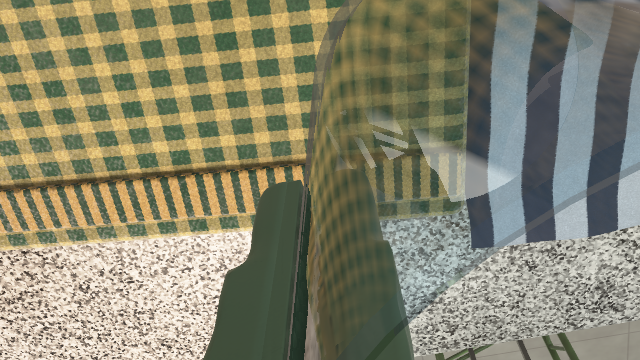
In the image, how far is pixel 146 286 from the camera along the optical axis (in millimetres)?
827

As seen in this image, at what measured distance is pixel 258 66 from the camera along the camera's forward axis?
1.804 feet

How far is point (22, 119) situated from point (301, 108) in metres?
0.316

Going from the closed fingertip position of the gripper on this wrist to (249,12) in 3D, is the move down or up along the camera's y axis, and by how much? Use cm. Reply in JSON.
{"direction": "up", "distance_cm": 17.0}

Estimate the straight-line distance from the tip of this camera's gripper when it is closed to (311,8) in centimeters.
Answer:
41.2

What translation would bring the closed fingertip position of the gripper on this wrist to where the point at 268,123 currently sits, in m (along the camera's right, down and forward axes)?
(-0.059, -0.064, 0.435)

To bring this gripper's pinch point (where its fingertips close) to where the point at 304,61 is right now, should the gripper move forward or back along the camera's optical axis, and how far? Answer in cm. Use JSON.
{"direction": "forward", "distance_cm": 40.0}

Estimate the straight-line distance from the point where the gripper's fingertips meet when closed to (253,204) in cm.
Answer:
48.0

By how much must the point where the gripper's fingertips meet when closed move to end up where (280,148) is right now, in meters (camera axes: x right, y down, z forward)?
(-0.047, -0.036, 0.450)

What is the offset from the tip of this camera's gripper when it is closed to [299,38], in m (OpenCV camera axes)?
(-0.022, -0.147, 0.389)

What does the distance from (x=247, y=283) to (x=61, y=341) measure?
0.942 metres

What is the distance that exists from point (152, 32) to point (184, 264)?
1.296 ft

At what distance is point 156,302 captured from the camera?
0.843 m

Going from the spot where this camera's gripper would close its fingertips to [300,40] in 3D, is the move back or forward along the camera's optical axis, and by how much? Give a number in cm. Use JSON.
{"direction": "forward", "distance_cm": 39.0}

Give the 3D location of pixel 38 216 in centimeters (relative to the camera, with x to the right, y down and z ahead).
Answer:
(-34.5, 4.5, 63.1)

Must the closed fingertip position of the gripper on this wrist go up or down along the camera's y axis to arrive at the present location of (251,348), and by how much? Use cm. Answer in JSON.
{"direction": "down", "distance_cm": 2.6}

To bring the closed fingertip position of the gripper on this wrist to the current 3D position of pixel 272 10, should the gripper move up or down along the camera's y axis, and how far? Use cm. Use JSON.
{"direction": "up", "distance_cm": 17.1}

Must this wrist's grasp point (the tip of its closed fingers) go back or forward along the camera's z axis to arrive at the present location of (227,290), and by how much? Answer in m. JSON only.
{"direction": "back", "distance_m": 0.054}

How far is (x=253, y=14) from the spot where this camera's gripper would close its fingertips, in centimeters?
41.9

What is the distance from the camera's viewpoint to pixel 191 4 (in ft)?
1.707
